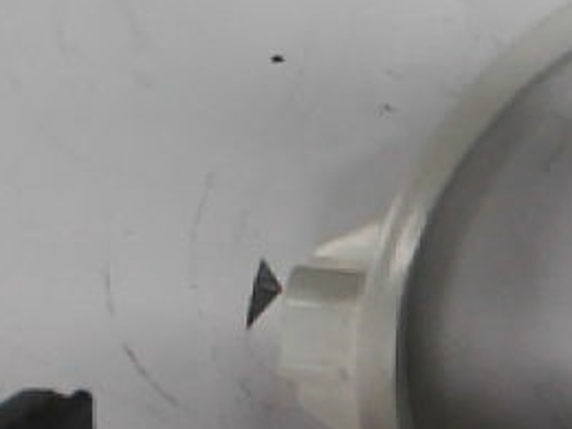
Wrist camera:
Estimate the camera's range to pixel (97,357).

18.1cm

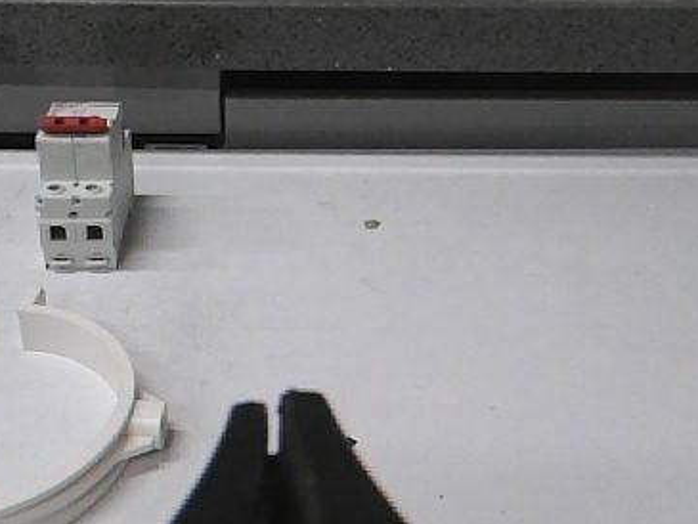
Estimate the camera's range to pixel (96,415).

37.6cm

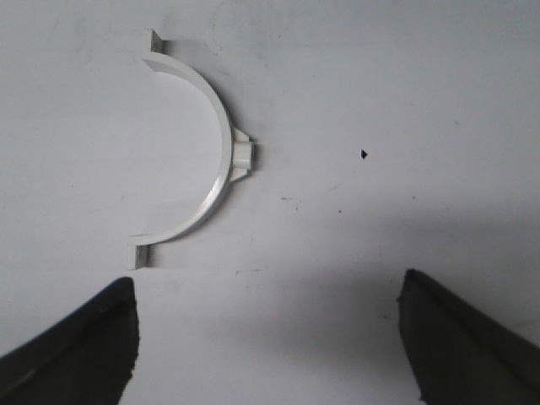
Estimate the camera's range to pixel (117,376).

9.9cm

